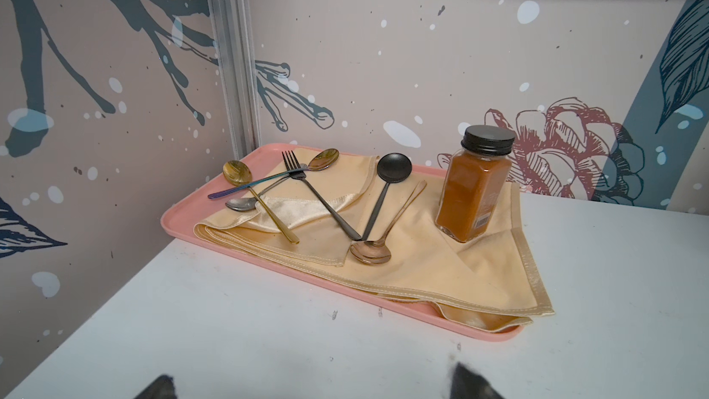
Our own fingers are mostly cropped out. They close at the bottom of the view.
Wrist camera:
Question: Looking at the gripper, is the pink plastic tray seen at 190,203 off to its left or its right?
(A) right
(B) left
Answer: B

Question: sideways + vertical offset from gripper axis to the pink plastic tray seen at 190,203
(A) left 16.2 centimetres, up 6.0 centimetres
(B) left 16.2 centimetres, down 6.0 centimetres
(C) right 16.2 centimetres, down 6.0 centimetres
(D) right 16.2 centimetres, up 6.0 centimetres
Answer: B

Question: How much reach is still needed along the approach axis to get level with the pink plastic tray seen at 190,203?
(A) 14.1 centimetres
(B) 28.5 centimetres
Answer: B

